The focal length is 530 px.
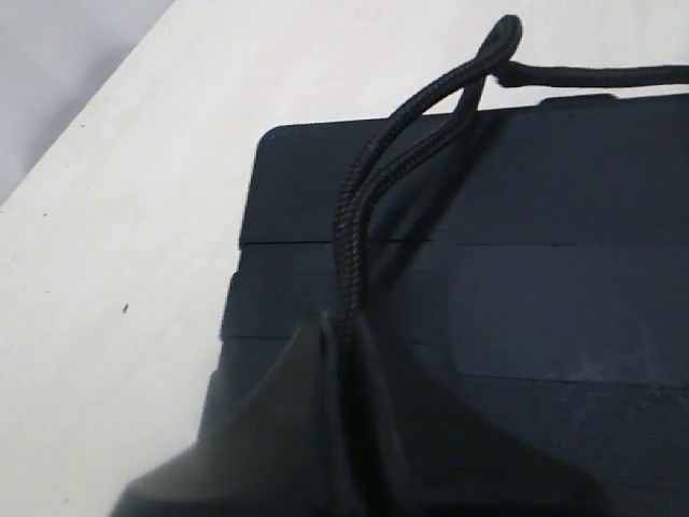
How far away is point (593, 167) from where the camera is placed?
0.607 ft

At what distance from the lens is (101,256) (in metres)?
0.322

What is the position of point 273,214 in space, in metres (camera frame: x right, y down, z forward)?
(-0.028, -0.008, 0.216)

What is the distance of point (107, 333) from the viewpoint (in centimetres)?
29.2

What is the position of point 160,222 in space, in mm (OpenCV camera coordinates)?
(-109, -7, 321)

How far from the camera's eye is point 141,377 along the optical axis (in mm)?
272

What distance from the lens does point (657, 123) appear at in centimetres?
18.7

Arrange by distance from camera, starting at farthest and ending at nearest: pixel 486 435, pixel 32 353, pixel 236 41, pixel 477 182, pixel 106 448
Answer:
pixel 236 41 → pixel 32 353 → pixel 106 448 → pixel 477 182 → pixel 486 435

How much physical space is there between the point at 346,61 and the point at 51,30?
0.684 feet

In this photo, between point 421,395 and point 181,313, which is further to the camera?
point 181,313

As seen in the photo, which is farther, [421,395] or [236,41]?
[236,41]

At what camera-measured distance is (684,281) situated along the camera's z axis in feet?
0.523

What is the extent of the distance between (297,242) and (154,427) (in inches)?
4.94

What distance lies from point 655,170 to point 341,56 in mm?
218

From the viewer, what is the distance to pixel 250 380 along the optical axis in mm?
183

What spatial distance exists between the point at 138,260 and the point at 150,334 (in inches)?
2.00

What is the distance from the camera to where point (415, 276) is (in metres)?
0.185

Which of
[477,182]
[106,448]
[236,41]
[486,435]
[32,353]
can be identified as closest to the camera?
[486,435]

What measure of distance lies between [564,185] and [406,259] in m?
0.060

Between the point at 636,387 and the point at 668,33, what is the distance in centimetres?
21.2

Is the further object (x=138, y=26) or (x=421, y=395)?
(x=138, y=26)

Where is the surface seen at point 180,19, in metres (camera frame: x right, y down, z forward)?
(-0.128, -0.170, 0.423)

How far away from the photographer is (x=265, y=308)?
19.6cm
